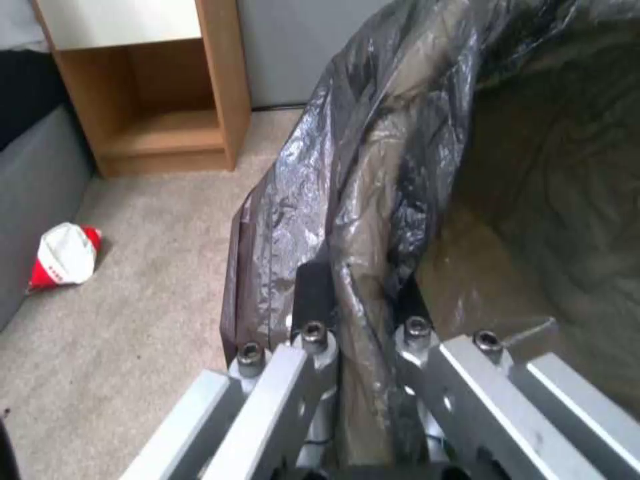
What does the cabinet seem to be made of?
Wood or wood-look board
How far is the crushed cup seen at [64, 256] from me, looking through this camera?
approx. 67.9cm
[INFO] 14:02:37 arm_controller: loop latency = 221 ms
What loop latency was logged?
221 ms
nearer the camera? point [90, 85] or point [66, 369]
point [66, 369]
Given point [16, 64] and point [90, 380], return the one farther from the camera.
point [16, 64]
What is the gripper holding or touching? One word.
Bag
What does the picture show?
A metal gripper is at the edge of a bin lined with a dark translucent bag, with a crumpled red and white item on the carpet and a wooden cabinet behind.
